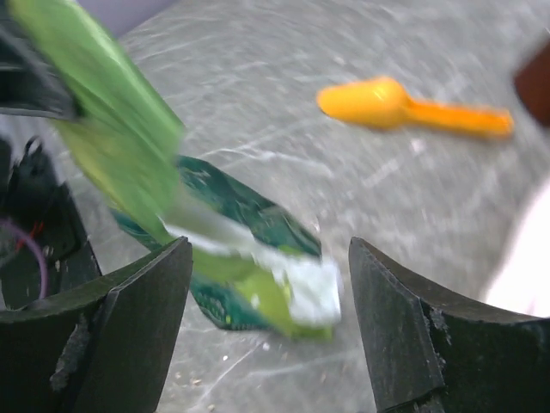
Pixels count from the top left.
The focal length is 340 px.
[request] Where is the brown metronome at column 531, row 81 left-right relative to the gripper fingers, and how far, in mm?
[reply] 295 mm right
[request] Before grasping the scoop at column 379, row 103, should you move the gripper right? True or false?
[reply] true
[request] Robot, how far forward along the tool axis is the scoop at column 379, row 103 from your fingertips, in mm?
[reply] 276 mm
[request] camera to the brown metronome at column 531, row 81 distance pls
Use mm.
[reply] 390 mm
